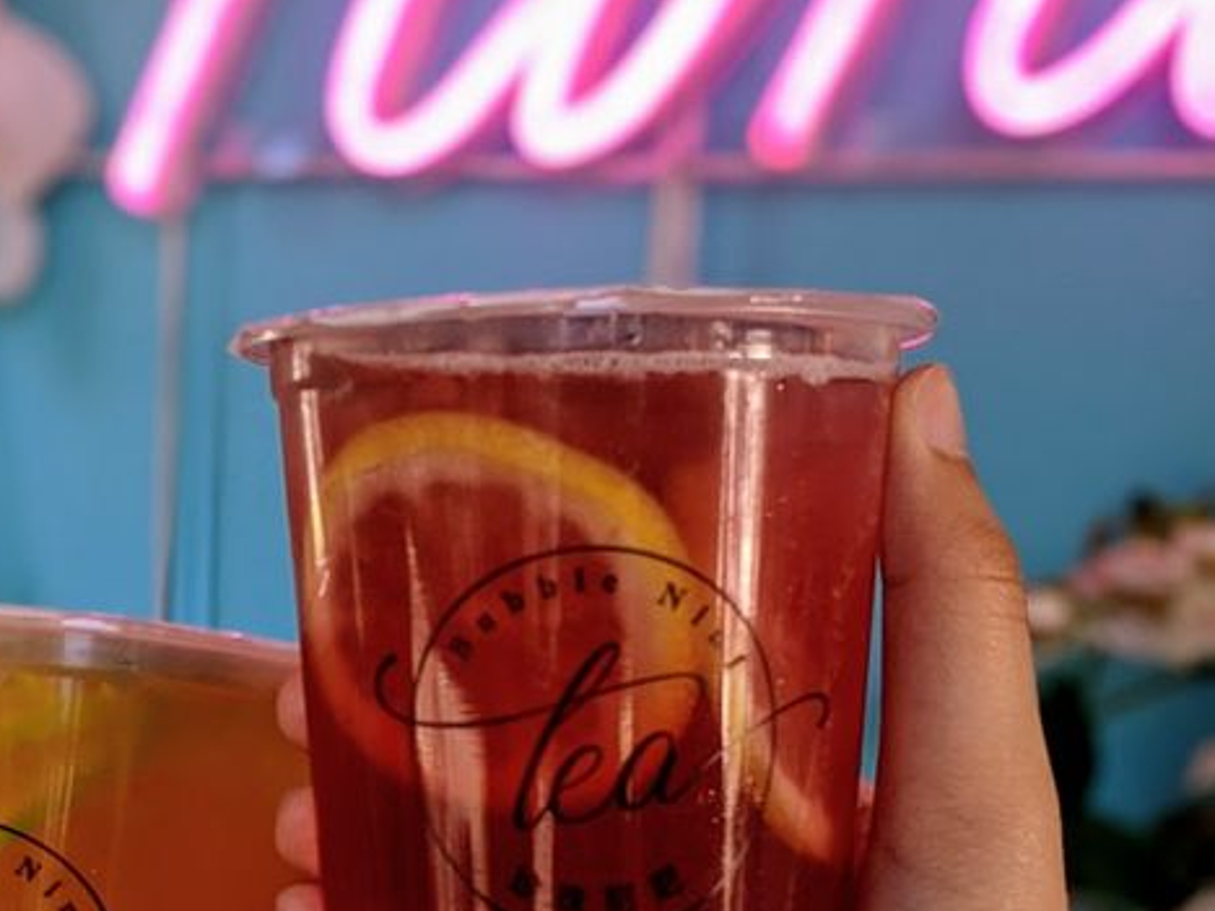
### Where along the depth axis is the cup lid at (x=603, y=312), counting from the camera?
50.3 cm.

